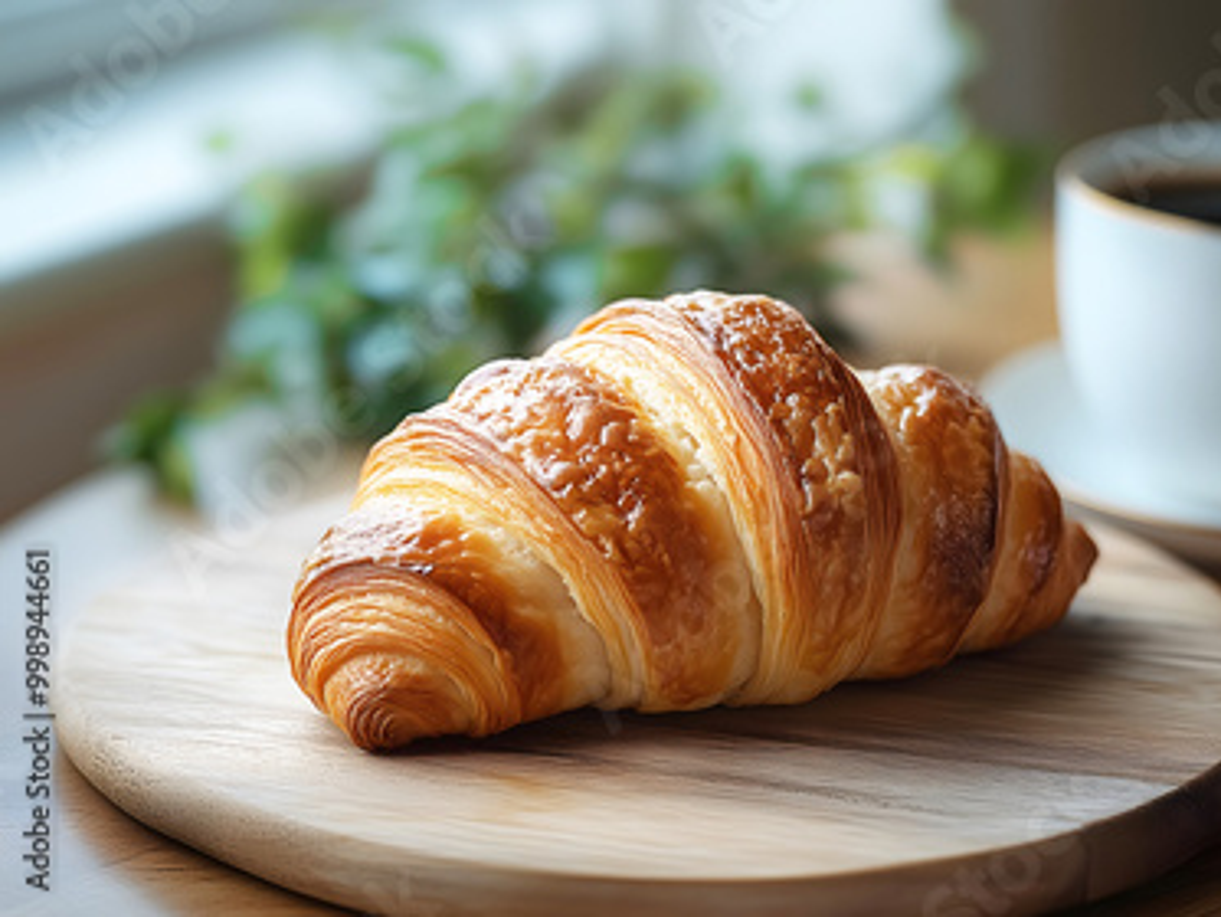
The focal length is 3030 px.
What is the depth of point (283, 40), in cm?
94.6
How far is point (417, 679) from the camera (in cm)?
50.3
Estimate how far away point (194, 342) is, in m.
0.859
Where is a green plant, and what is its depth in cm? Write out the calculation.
Location: (538, 240)
Endpoints: (112, 437), (1029, 155)
Size in the image = √((1029 − 112)² + (437 − 155)²) = 959 px
Actual size ≈ 23.2 cm
Distance = focal length × actual size / size in the image = 3030 × 23.2 / 959 = 73.3 cm
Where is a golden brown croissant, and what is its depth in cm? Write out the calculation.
Location: (675, 535)
Endpoints: (296, 587), (1049, 483)
Size in the image = √((1049 − 296)² + (587 − 483)²) = 760 px
Actual size ≈ 13.0 cm
Distance = focal length × actual size / size in the image = 3030 × 13.0 / 760 = 51.8 cm
